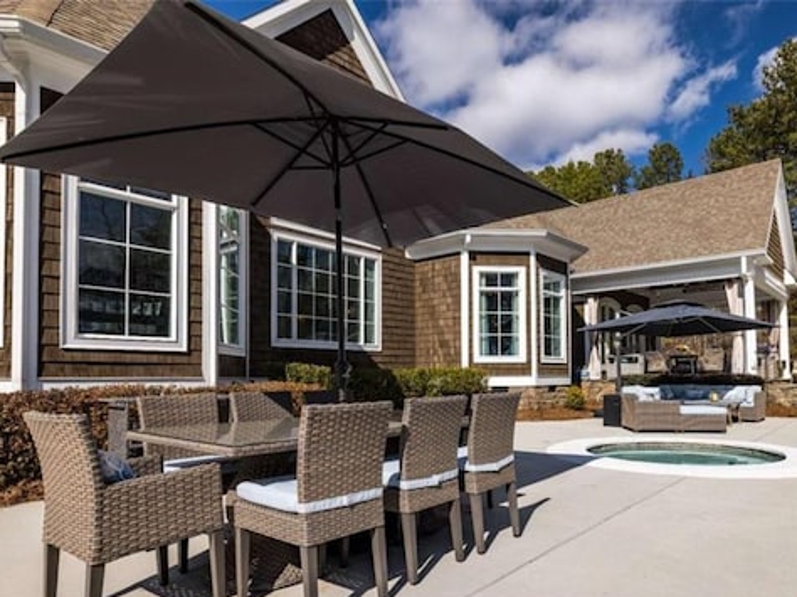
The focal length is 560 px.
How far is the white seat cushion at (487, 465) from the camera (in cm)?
356.7
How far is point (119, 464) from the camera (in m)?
2.413
